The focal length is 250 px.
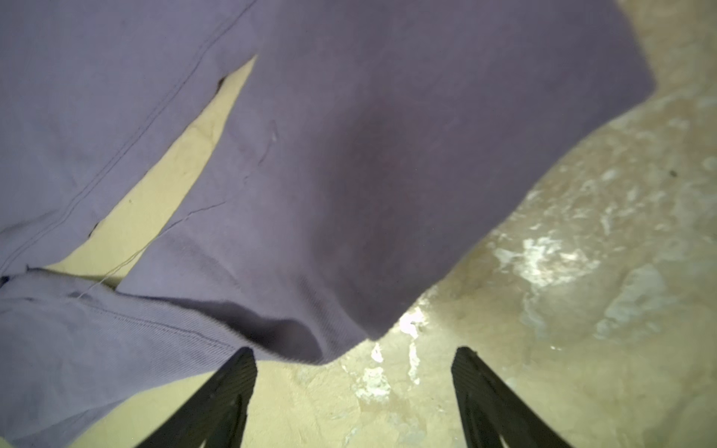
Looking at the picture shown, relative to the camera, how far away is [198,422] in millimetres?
63

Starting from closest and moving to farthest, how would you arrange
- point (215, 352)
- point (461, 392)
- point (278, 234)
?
point (461, 392), point (278, 234), point (215, 352)

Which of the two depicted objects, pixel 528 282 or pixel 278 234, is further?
pixel 278 234

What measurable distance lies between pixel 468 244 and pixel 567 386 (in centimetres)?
7.2

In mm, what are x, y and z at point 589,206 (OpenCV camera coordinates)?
(93, -6, 99)

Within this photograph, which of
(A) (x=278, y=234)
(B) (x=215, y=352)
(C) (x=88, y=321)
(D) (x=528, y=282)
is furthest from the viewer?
(C) (x=88, y=321)

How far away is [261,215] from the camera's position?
0.465ft

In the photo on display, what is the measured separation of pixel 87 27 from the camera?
0.170m

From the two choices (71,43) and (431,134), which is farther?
(71,43)

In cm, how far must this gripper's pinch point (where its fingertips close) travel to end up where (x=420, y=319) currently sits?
4.9

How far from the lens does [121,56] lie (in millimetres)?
163

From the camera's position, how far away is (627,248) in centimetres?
9.7

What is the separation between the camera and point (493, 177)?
0.353ft

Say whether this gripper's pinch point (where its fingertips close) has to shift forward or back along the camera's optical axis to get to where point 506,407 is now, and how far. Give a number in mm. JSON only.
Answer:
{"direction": "back", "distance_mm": 29}

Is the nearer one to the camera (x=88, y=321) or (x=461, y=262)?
(x=461, y=262)

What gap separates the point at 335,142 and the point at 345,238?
45 millimetres

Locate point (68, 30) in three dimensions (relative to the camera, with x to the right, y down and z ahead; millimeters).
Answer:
(-201, -126, 177)

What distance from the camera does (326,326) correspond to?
0.144m

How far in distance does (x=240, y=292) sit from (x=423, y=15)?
168mm

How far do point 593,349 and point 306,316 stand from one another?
13.5 centimetres

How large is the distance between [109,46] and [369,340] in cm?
24.3

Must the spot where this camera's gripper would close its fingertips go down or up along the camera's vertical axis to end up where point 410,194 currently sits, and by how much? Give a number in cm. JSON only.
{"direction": "up", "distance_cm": 6.3}

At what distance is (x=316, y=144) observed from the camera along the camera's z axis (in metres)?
0.125

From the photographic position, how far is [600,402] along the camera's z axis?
0.354 ft

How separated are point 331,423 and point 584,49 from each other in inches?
8.52

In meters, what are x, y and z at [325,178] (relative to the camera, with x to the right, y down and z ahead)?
(-0.014, -0.021, 0.127)

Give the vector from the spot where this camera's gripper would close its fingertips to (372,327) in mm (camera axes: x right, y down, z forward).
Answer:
(9, 3, 41)
